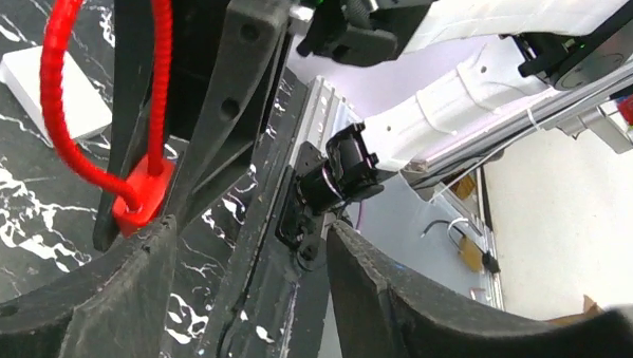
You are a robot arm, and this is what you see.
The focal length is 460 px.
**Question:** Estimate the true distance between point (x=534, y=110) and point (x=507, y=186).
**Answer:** They're about 266.9 cm apart.

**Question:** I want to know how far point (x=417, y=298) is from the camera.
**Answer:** Somewhere near 8.3 cm.

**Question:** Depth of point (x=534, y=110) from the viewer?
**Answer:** Point (x=534, y=110) sits about 82.3 cm away.

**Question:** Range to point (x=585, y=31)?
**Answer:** 40.6 cm from the camera.

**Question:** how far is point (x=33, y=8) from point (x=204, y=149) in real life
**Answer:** I get 43.4 cm.

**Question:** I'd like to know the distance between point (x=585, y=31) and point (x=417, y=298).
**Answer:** My estimate is 40.8 cm.

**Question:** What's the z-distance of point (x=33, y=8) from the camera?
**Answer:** Somewhere near 47.5 cm.

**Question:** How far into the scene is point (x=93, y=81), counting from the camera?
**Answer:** 49.4 cm.

